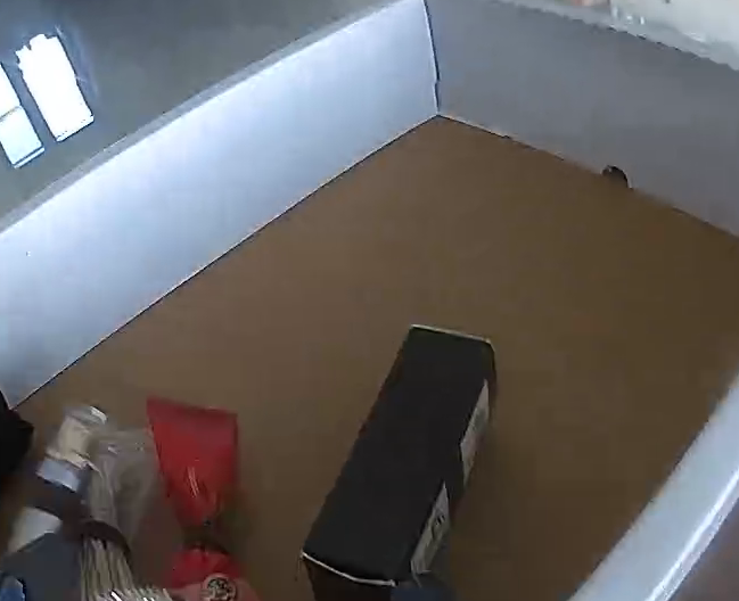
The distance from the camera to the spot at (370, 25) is 420mm.
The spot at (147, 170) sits 349mm from the camera.
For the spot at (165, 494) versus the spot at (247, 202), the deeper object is the spot at (247, 202).
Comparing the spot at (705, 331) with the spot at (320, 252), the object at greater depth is the spot at (320, 252).
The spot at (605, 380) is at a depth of 317mm.
